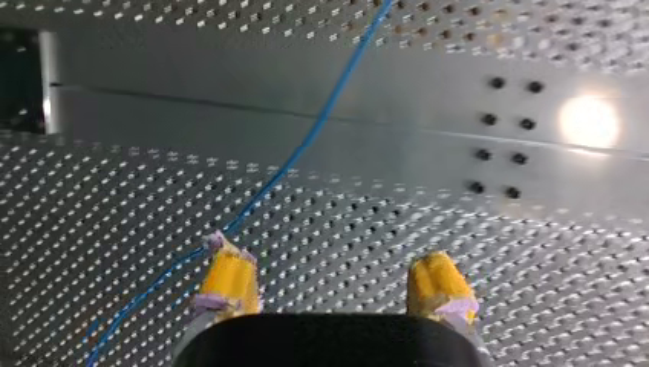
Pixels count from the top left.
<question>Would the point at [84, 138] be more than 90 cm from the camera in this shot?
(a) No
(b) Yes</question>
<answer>(a) No</answer>
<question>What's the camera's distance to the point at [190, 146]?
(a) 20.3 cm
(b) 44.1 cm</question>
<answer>(b) 44.1 cm</answer>
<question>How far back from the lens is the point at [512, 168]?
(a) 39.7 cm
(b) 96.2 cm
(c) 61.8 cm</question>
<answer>(a) 39.7 cm</answer>
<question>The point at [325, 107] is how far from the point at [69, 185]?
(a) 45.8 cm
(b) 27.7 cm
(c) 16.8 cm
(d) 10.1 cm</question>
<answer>(b) 27.7 cm</answer>
